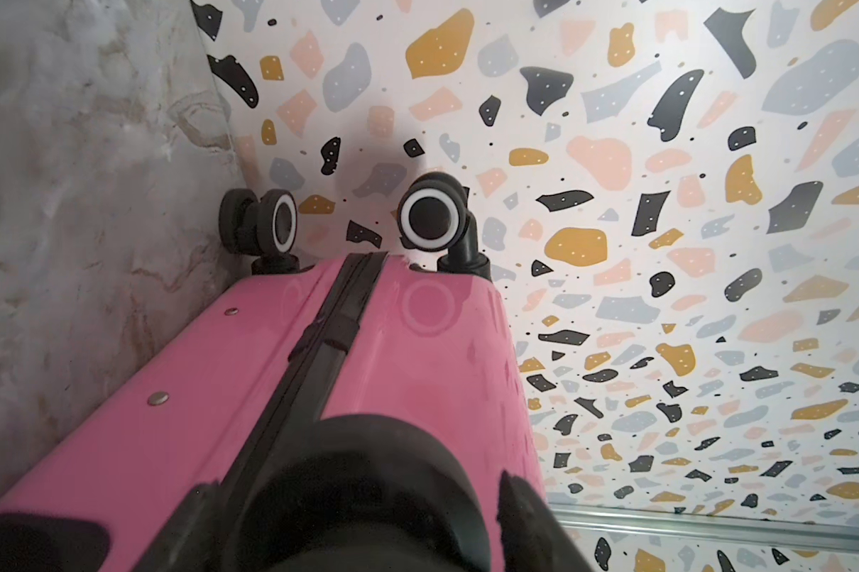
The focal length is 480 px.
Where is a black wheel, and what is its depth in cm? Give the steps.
Position in the image: (434, 211)
Edge pixels: (397, 212), (466, 212)
Size in the image = 466 - 397 = 69 px
Actual size ≈ 4.8 cm
Distance = focal length · actual size / size in the image = 480 · 4.8 / 69 = 33.4 cm
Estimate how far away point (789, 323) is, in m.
0.521
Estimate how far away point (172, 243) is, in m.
0.324
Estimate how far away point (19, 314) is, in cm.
21.0
